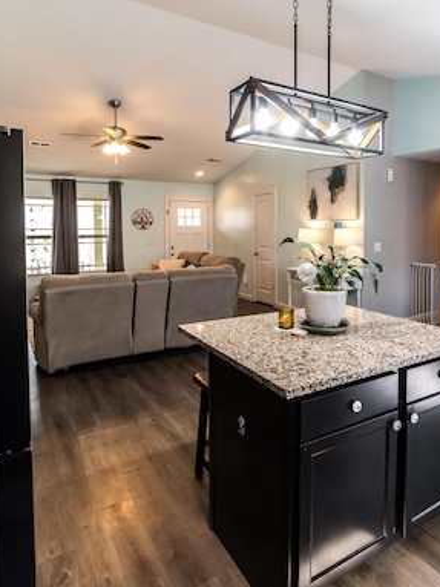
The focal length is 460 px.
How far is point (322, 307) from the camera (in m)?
2.062
